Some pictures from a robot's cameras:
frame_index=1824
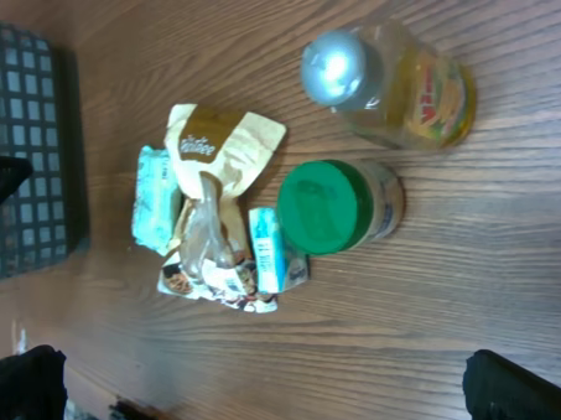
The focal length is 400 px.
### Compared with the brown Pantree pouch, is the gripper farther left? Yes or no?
No.

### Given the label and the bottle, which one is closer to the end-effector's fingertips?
The bottle.

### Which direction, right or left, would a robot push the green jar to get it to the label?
Right.

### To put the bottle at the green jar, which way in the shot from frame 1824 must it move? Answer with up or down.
Down.

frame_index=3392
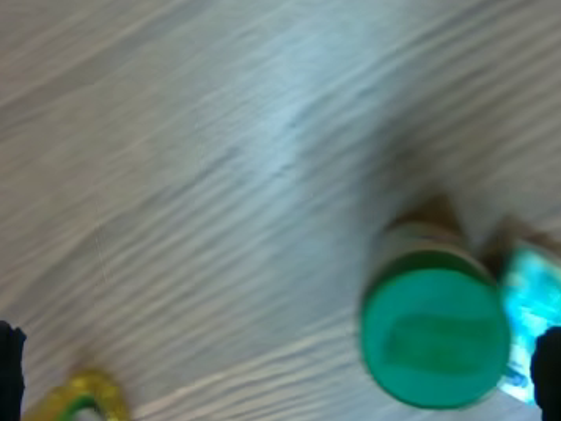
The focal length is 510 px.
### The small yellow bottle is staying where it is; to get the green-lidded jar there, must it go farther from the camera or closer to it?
Farther.

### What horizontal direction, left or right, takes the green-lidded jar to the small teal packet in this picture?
Right.

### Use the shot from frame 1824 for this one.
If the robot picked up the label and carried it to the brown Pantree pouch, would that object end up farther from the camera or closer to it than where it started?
Farther.

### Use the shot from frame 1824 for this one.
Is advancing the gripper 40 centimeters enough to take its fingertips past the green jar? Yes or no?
Yes.

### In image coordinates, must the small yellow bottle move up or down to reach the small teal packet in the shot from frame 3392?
Up.

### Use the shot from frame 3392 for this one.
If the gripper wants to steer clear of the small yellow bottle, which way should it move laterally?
Right.

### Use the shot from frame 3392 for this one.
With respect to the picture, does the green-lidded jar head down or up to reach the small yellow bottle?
Down.

